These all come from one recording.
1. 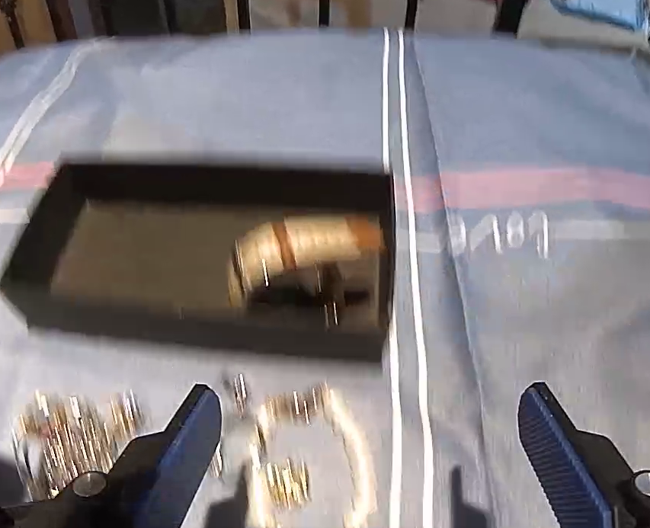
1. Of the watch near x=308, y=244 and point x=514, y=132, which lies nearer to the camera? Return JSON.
{"result": "watch near x=308, y=244"}
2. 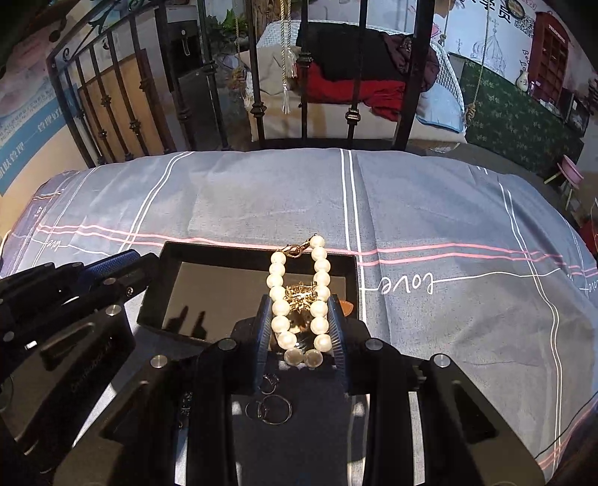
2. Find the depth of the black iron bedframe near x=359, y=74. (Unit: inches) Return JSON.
{"result_in": 14.8}
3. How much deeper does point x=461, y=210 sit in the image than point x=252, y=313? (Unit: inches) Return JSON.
{"result_in": 2.4}
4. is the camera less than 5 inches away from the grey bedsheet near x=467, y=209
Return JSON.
{"result": false}
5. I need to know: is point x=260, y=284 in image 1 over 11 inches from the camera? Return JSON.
{"result": false}
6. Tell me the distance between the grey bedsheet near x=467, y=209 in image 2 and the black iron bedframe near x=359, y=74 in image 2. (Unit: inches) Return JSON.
{"result_in": 13.4}
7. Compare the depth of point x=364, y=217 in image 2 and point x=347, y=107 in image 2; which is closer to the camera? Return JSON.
{"result": "point x=364, y=217 in image 2"}
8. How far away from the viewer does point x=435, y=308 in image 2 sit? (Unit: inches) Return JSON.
{"result_in": 7.9}
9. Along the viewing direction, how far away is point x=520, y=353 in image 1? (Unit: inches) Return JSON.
{"result_in": 8.1}
